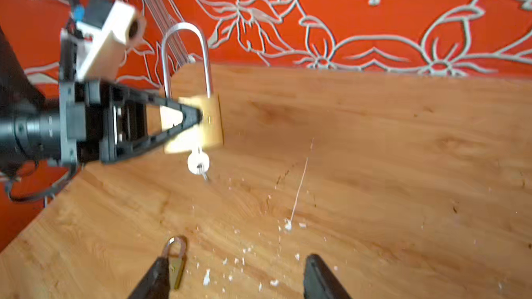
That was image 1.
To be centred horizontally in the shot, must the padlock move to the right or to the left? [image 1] right
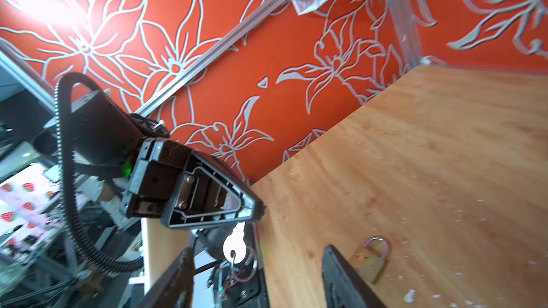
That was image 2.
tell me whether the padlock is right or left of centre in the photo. right
